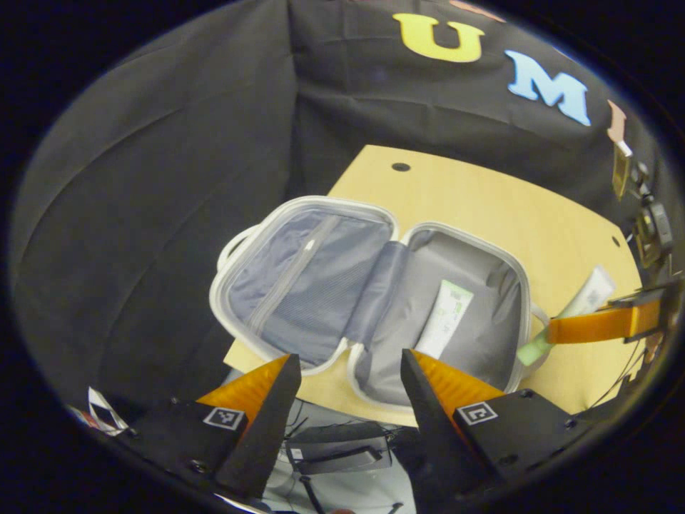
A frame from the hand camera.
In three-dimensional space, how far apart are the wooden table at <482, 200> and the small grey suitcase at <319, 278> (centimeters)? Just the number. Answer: 53.5
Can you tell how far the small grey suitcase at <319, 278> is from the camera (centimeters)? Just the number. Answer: 37.1
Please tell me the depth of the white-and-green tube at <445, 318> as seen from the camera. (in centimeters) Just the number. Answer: 33.8
